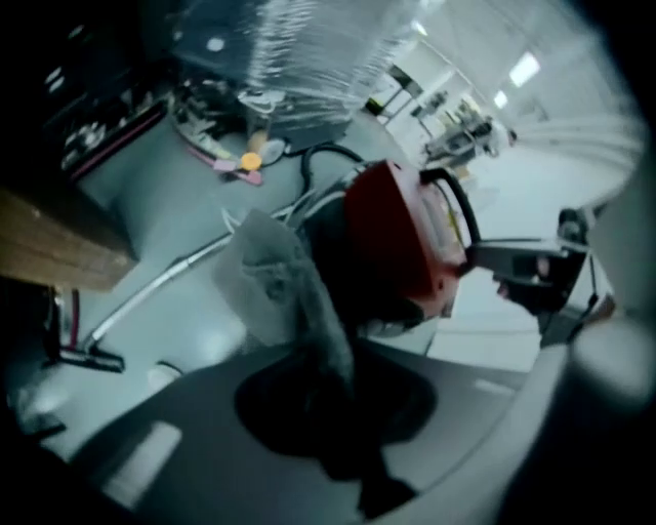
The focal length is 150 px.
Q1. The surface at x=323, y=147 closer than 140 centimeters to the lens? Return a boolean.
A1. true

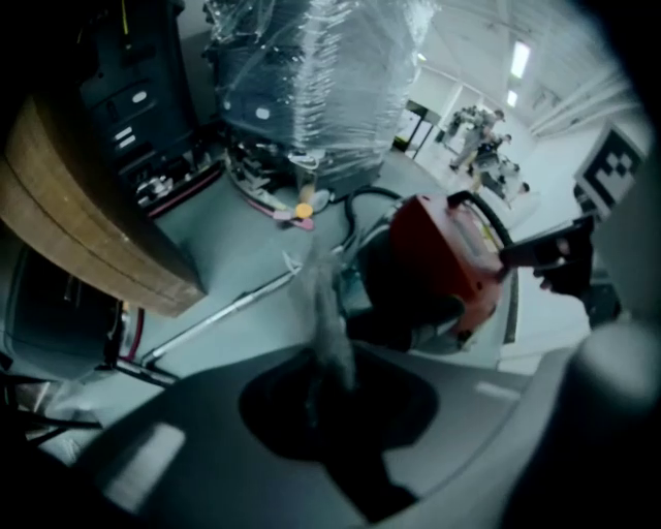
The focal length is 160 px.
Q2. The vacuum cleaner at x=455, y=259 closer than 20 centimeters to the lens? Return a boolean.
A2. true

